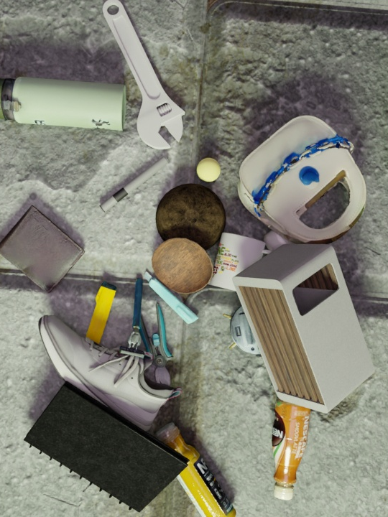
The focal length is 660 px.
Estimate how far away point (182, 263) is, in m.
1.09
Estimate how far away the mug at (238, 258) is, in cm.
109.4
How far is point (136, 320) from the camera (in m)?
1.07
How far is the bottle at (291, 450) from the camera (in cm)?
110.3
